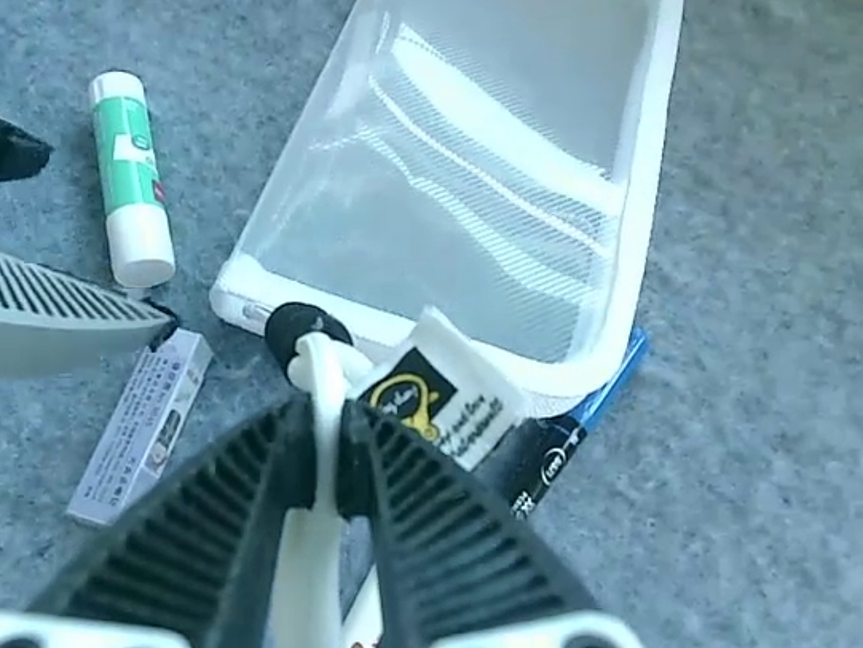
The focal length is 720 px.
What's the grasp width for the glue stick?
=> roughly 2 centimetres
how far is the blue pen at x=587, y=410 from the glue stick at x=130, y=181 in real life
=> roughly 17 centimetres
